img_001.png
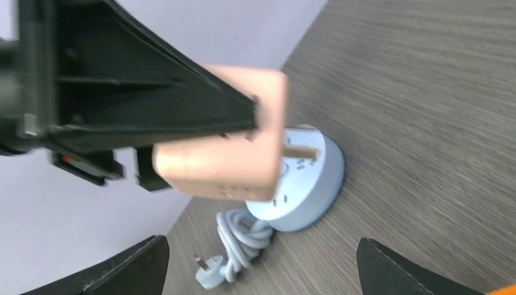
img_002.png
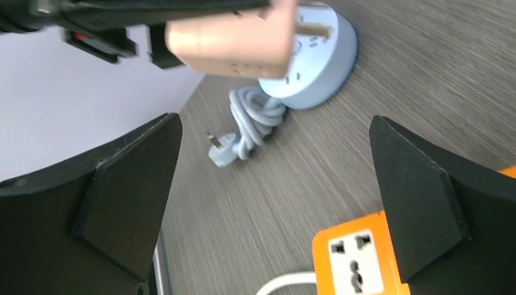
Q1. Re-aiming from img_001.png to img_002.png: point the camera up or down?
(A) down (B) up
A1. A

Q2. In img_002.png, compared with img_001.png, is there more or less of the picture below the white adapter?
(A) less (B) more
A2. B

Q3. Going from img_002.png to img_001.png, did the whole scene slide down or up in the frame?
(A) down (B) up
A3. A

